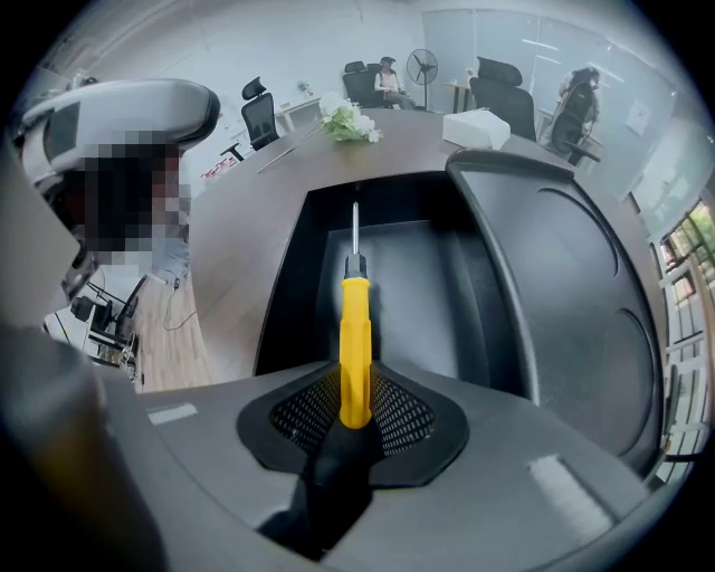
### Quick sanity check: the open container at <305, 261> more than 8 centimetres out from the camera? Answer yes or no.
Yes

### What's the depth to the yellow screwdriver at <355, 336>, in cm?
Approximately 11.2 centimetres.

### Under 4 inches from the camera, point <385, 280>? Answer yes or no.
No

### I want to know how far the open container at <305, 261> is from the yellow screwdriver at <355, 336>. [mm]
70 millimetres

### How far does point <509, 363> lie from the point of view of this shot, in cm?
Roughly 6.6 centimetres.

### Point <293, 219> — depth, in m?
The depth is 0.214 metres.

